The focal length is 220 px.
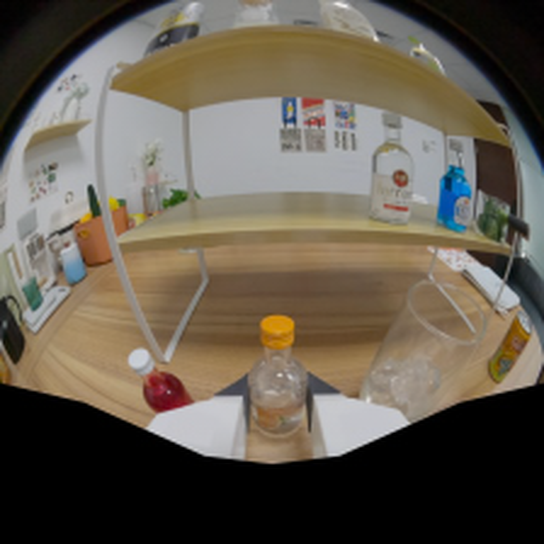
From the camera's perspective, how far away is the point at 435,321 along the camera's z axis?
0.12 meters

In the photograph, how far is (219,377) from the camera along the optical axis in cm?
20.9

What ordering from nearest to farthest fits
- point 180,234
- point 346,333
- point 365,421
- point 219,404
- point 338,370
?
point 365,421 → point 219,404 → point 180,234 → point 338,370 → point 346,333

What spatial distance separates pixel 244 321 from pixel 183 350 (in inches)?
3.74

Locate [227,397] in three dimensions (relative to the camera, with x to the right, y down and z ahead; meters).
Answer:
(-0.023, 0.062, 0.092)

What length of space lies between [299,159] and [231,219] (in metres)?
1.82

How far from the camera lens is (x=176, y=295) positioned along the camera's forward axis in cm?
35.8

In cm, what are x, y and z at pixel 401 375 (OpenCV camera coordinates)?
(7.4, 5.8, 9.4)

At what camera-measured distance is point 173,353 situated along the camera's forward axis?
9.36 inches

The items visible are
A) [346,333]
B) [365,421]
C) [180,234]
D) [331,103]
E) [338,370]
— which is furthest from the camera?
[331,103]

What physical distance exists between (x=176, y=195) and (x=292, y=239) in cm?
131.9

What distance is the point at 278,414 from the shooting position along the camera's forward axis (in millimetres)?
98

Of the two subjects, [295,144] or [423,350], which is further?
[295,144]

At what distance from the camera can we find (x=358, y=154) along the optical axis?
1619 millimetres

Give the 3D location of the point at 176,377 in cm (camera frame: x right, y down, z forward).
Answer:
(-7.7, 8.4, 14.3)

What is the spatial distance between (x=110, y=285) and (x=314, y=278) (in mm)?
463

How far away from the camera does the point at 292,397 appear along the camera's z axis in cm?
9.8

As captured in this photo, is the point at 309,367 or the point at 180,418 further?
the point at 309,367

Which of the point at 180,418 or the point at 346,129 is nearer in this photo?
the point at 180,418

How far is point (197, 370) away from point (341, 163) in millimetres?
1975

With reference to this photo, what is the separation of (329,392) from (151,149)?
1470 mm

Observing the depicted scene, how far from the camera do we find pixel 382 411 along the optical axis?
65 millimetres

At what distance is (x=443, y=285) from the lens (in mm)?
108
